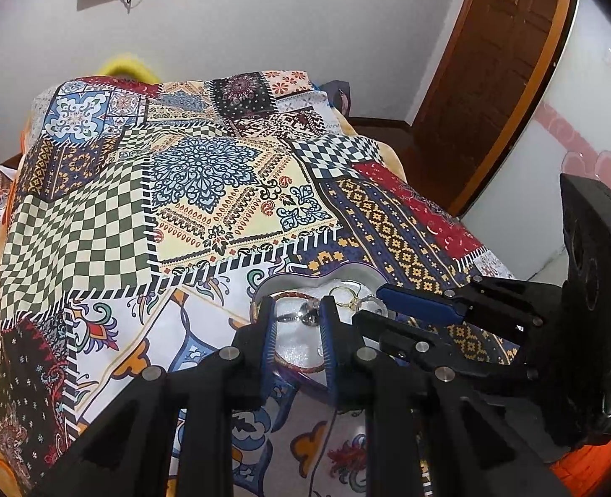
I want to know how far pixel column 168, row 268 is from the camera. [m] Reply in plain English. The distance from the camera to pixel column 168, row 268 is 0.188m.
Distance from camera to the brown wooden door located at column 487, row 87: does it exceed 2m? no
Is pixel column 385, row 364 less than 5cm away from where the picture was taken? no
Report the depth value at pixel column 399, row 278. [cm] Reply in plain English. From the lens, pixel column 399, row 278 is about 22.6cm away.
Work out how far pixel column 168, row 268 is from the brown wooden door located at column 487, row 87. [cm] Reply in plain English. Between pixel column 168, row 268 and the brown wooden door located at column 487, row 87, the distance is 197.0cm.
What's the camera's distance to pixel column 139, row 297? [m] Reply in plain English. From the viewpoint of this photo, pixel column 139, row 297 is 0.168m away.
